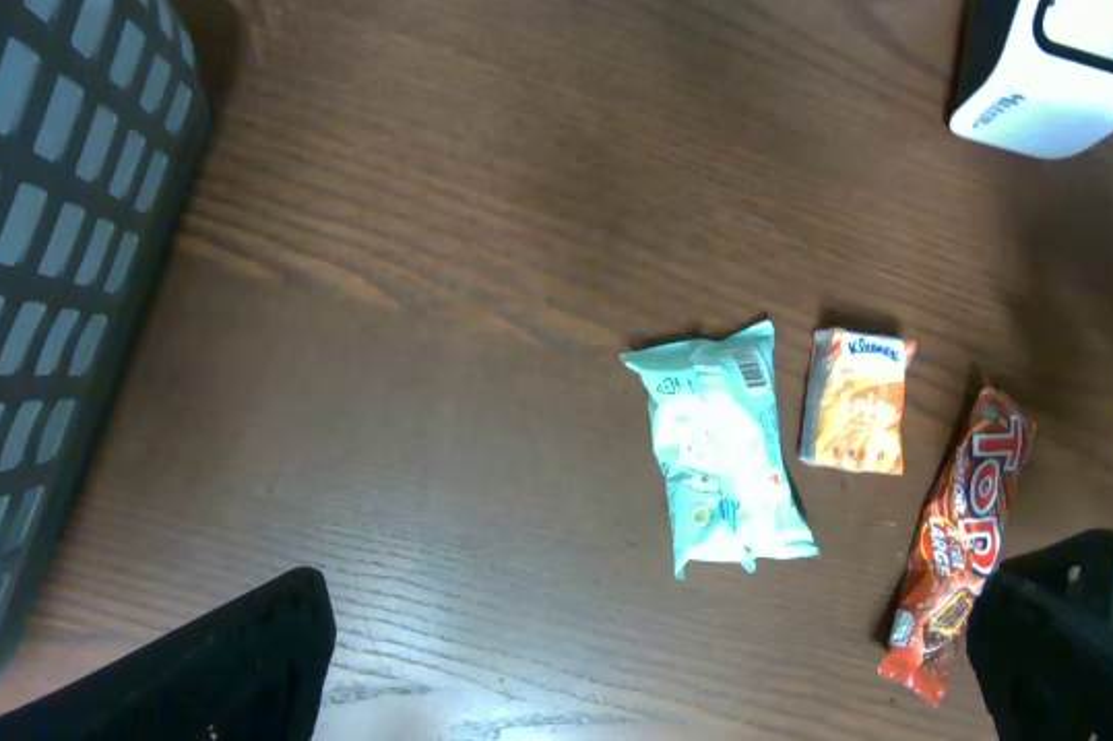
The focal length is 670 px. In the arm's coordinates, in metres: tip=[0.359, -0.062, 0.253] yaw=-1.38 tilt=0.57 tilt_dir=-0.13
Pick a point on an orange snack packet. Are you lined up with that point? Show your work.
Orange snack packet: pixel (851, 440)
Going straight down, the gripper lands at: (545, 476)
Error right in the picture: about 0.155 m
Error up in the picture: about 0.019 m
Picture right, in the arm's axes = (cos(yaw), sin(yaw)) = (cos(-1.38), sin(-1.38)) = (0.190, -0.982)
Picture up, in the arm's axes = (-sin(yaw), cos(yaw)) = (0.982, 0.190)
Move = error right * picture right + error up * picture up = 0.155 * (0.190, -0.982) + 0.019 * (0.982, 0.190) = (0.048, -0.149) m
New position = tip + move = (0.359, -0.062) + (0.048, -0.149) = (0.407, -0.211) m
Distance to move = sqrt(0.048^2 + (-0.149)^2) = 0.157 m
Lined up (within 0.02 m)? 0.157 >= 0.02, so no
